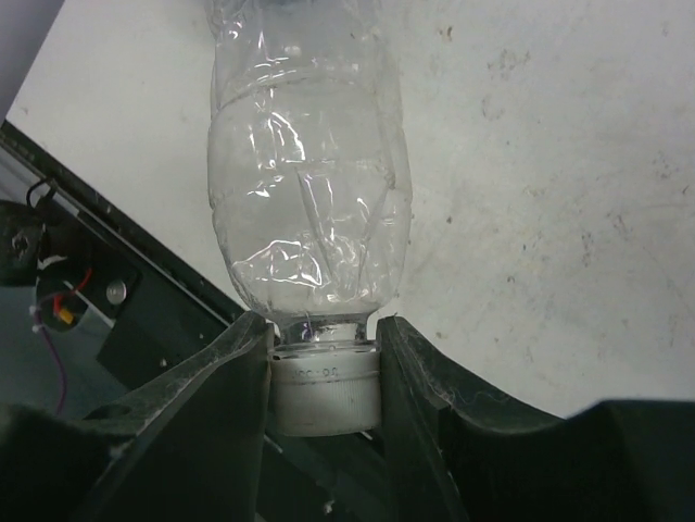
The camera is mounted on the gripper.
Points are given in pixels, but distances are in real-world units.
Measure the straight-line distance from the point at (x=464, y=282) to the point at (x=490, y=419). No need to be exact.

Straight line: 39 centimeters.

What's the depth of the point at (x=464, y=282) in this frame? No need to be exact.

44 centimeters from the camera.

Answer this for the image: the point at (x=315, y=455) closer to the camera than the point at (x=659, y=284)? (yes/no)

No.

Say the depth of the point at (x=490, y=419). No need to be exact.

7 centimeters, roughly.

Camera distance of the point at (x=522, y=357)? No need to be exact.

Its depth is about 42 centimeters.

distance from the point at (x=659, y=284) to the point at (x=193, y=250)? No need to be exact.

Around 46 centimeters.

Depth to the point at (x=193, y=250), please. No need to be exact.

The camera is 54 centimeters from the point at (x=193, y=250).

Compute the depth of the point at (x=675, y=330) in camera coordinates. No need to be exact.

I'd say 39 centimeters.

